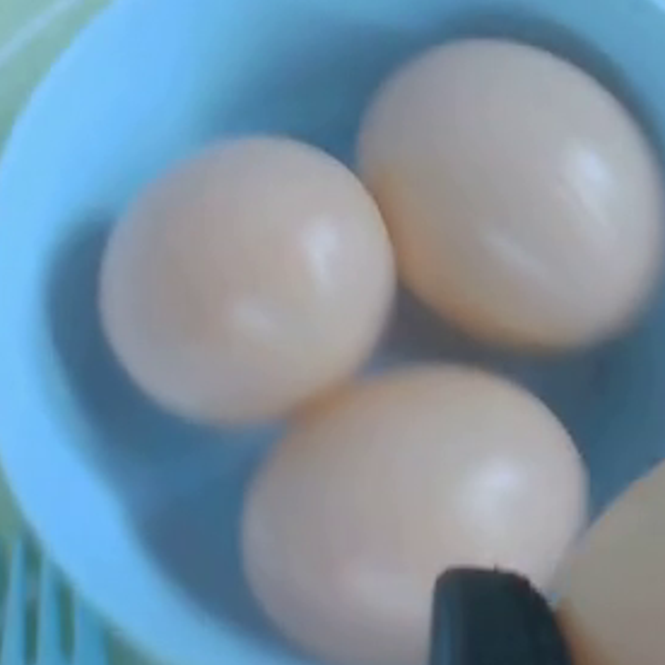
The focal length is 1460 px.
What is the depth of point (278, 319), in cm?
21.5
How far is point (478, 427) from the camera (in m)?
0.21
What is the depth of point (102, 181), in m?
0.24
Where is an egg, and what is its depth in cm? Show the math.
Location: (514, 179)
Edge pixels: (458, 41), (580, 345)
Apparent size = sqrt((580 - 458)^2 + (345 - 41)^2) = 328 px
Physical size ≈ 5.2 cm
Distance from the camera = focal length * physical size / apparent size = 1460 * 5.2 / 328 = 23.1 cm
